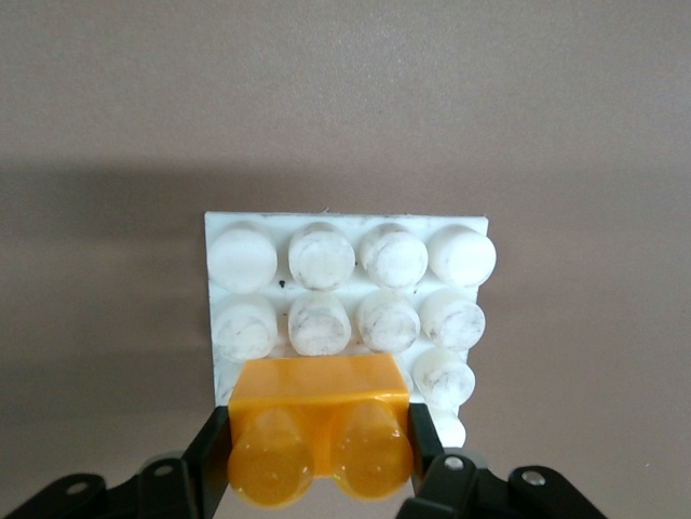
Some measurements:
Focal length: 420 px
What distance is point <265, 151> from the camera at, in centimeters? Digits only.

17.5

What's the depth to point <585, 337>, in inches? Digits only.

9.4

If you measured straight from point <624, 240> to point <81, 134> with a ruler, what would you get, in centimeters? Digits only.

26.1

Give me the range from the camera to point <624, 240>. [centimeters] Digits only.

22.2

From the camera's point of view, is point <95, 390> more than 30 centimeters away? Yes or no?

no

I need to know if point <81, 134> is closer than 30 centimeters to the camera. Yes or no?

yes

